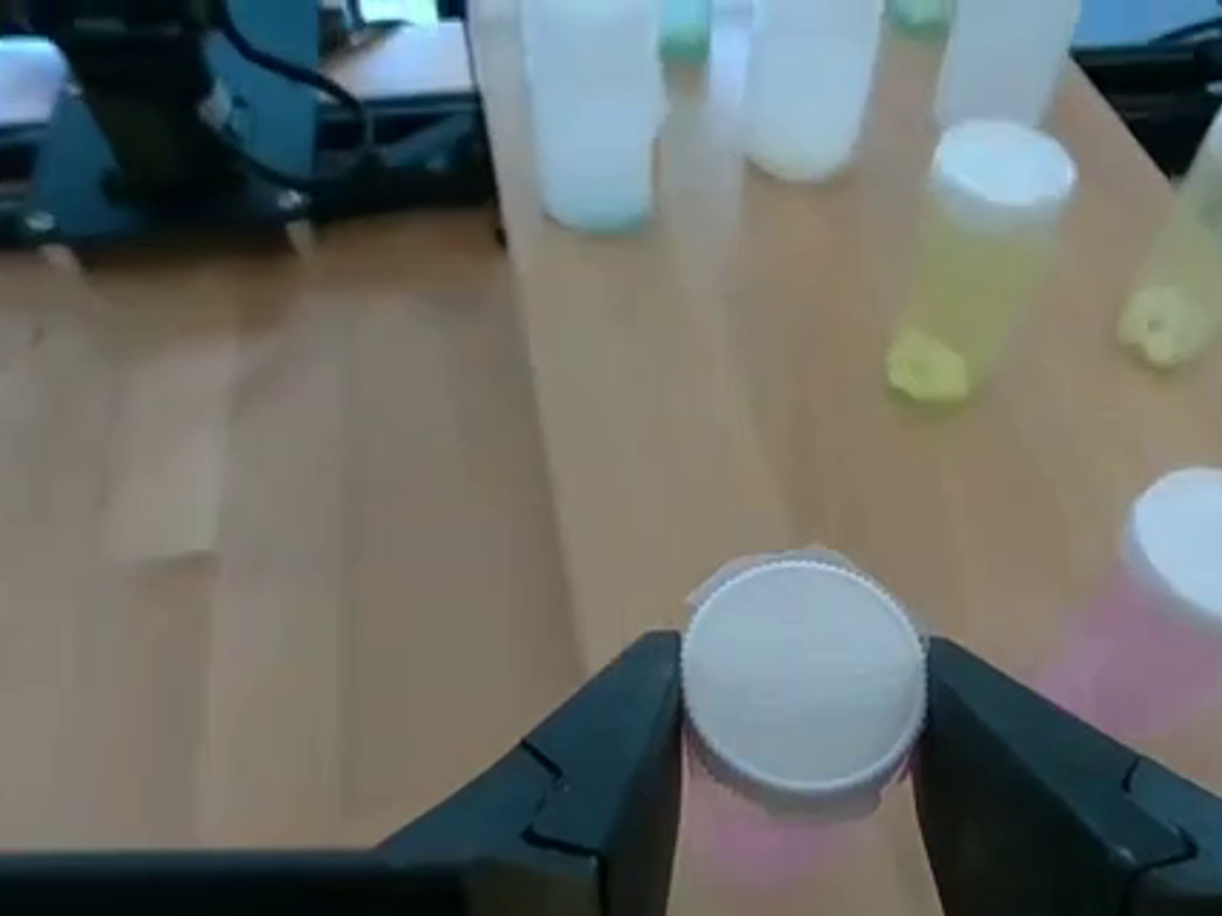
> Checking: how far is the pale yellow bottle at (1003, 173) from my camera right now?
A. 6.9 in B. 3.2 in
A. 6.9 in
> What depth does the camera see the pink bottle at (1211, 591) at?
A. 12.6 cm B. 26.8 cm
A. 12.6 cm
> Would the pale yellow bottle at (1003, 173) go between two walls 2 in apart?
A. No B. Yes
B. Yes
